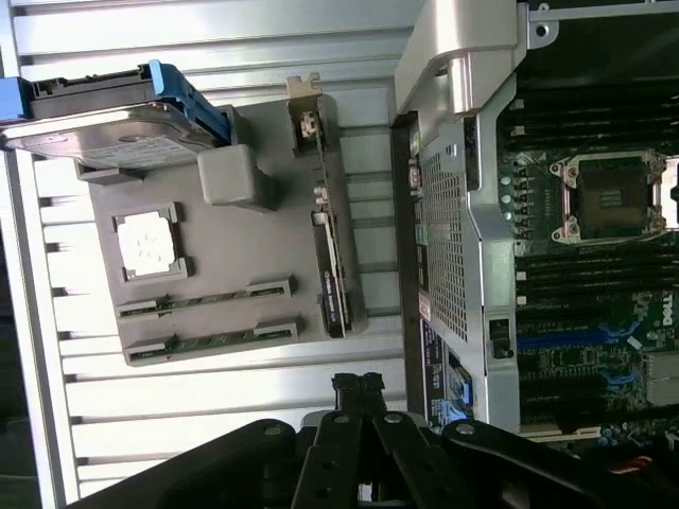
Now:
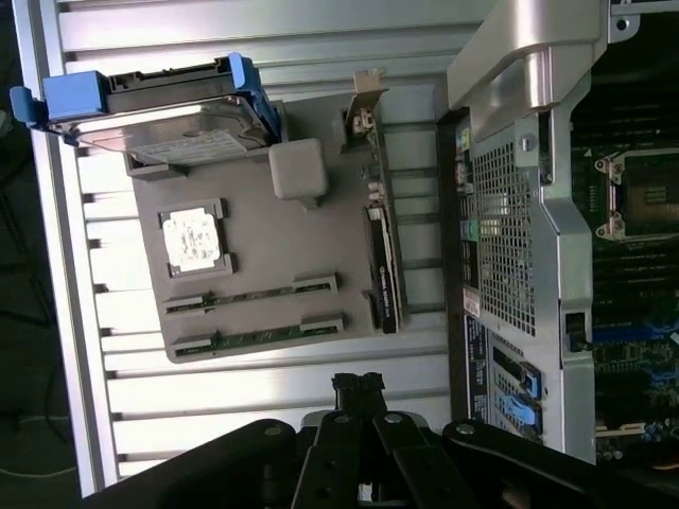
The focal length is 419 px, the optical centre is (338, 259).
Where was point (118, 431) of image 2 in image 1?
[77, 434]
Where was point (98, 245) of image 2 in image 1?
[56, 249]
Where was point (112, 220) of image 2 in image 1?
[70, 223]
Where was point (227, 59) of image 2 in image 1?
[148, 66]
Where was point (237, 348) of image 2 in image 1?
[191, 352]
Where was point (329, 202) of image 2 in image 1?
[284, 206]
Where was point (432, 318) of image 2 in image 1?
[389, 322]
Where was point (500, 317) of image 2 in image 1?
[444, 322]
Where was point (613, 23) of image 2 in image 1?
[533, 29]
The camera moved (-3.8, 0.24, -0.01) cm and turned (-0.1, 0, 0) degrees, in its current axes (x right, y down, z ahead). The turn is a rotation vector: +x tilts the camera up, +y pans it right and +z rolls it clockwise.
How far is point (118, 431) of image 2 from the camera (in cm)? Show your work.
Same point in image 1: (77, 434)
Lens distortion: small
Without the rotation = (77, 434) rotated by (0.1, 0, 0) degrees = (77, 433)
Shift in x = 77 - 118 = -41 px
Pixels from centre = 77 - 338 = -261 px
Depth = (focal length × move right - pixels from centre × move ahead) / shift = (419 × (-3.8) - (-261) × (-0.01)) / (-41) = (-1592.2 - 2.61) / (-41) = -1594.81 / (-41) = 38.9 cm
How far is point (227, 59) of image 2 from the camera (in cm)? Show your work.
Same point in image 1: (148, 66)
Lens distortion: small
Without the rotation = (148, 66) rotated by (0.1, 0, 0) degrees = (148, 65)
Shift in x = 148 - 227 = -79 px
Pixels from centre = 148 - 338 = -190 px
Depth = (focal length × move right - pixels from centre × move ahead) / shift = (419 × (-3.8) - (-190) × (-0.01)) / (-79) = (-1592.2 - 1.9) / (-79) = -1594.1 / (-79) = 20.2 cm
